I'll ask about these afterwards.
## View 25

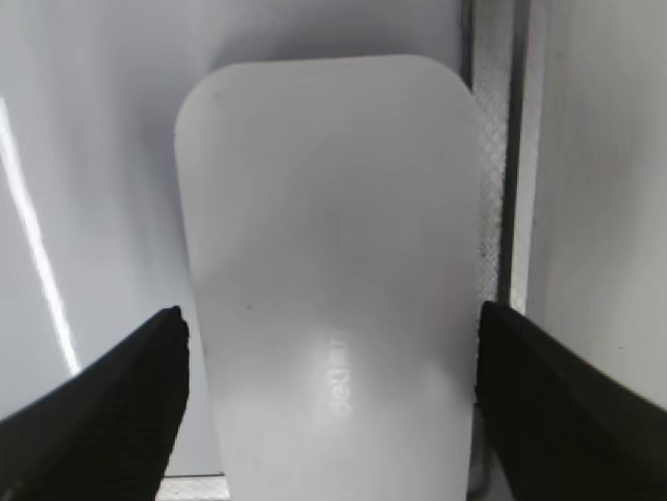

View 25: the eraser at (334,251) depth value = 11.2 cm
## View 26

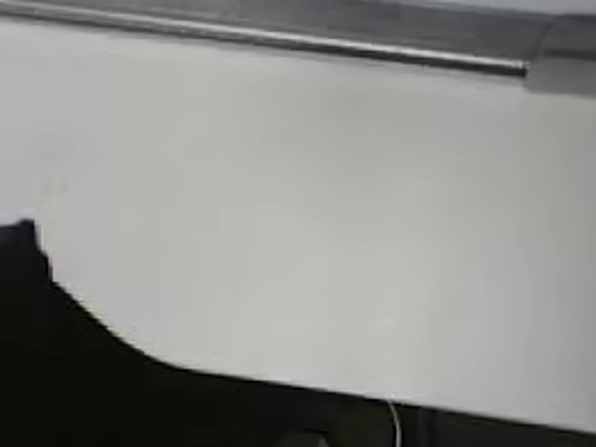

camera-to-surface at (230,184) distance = 30.2 cm
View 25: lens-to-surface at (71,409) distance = 7.8 cm
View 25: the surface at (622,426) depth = 7.1 cm
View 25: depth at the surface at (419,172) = 10.9 cm
